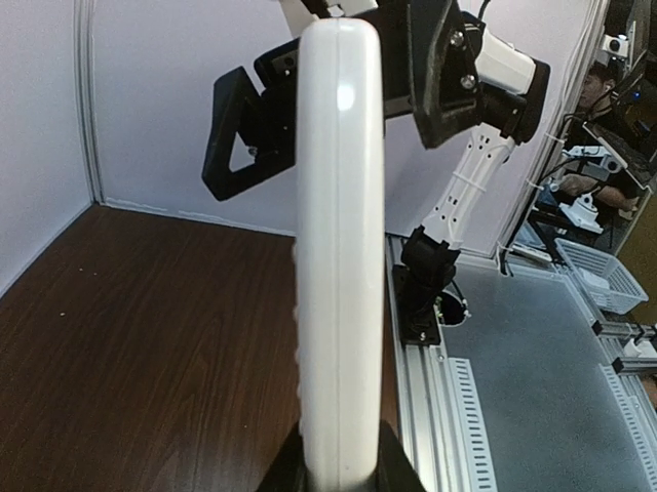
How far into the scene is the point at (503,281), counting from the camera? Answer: around 726 millimetres
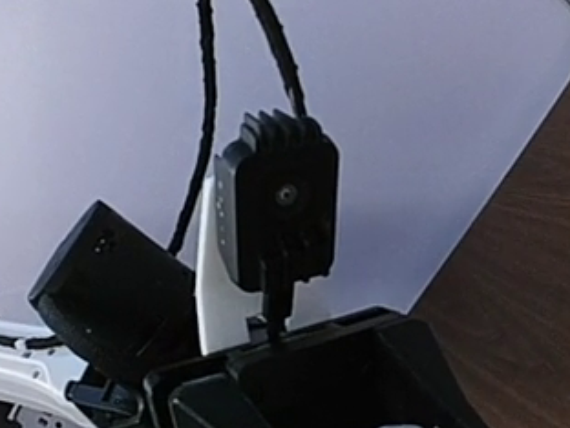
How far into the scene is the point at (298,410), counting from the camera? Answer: around 203 millimetres
